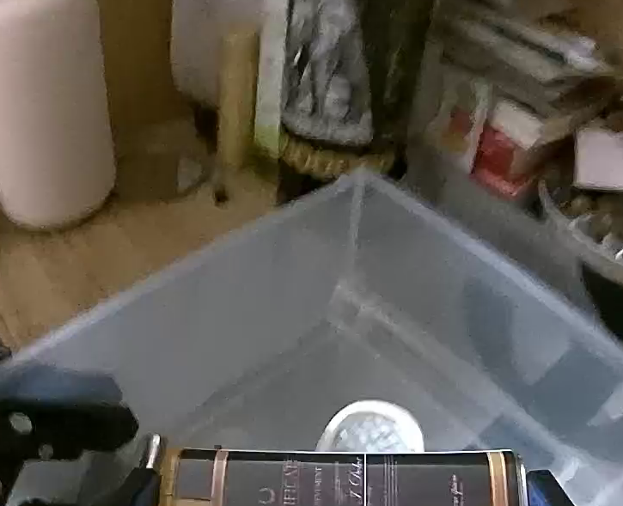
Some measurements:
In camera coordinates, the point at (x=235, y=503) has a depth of 9.9 cm.
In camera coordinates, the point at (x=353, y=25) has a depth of 22.3 cm.
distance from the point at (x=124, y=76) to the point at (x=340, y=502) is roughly 36.2 cm
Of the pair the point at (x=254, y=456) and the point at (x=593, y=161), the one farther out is the point at (x=593, y=161).
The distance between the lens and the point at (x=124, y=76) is 37.1 cm.
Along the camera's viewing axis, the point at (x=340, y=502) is 9.8 cm out.
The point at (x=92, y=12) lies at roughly 25.6 cm from the camera.
